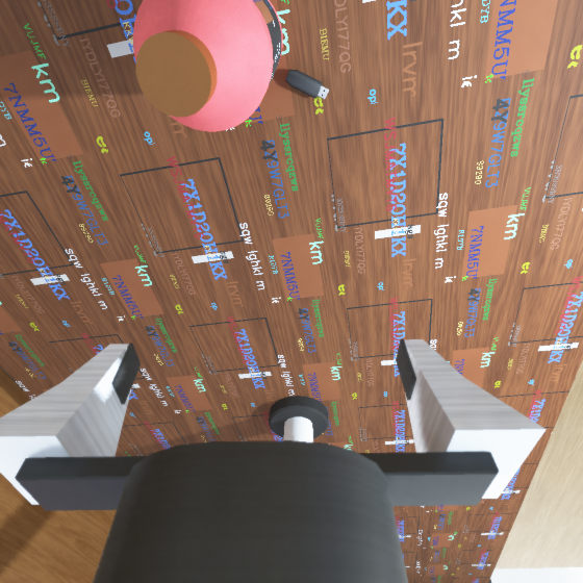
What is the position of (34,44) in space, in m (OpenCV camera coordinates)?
(-0.201, -0.193, 0.296)

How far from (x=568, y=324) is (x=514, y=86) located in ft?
0.972

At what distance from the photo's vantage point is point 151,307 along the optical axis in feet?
1.508

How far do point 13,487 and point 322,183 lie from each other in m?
0.691

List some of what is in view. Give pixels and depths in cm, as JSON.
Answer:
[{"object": "bottle", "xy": [191, 66], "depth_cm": 14.9}, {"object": "plug", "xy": [306, 84], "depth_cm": 30.0}]

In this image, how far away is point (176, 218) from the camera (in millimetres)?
385

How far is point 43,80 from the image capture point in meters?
0.312

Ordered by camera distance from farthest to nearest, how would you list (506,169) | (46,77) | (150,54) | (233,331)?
1. (233,331)
2. (506,169)
3. (46,77)
4. (150,54)

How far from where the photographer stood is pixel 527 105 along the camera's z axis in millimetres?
311

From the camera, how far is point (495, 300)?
436 mm

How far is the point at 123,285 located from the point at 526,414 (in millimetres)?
592

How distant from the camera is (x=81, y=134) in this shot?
1.106 ft

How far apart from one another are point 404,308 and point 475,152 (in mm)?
185

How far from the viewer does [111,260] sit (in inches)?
16.51

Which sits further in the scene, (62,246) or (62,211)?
(62,246)

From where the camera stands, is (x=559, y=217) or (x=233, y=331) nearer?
(x=559, y=217)

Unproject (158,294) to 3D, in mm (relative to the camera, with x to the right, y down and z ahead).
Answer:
(-157, 3, 446)

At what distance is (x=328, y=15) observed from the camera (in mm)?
279
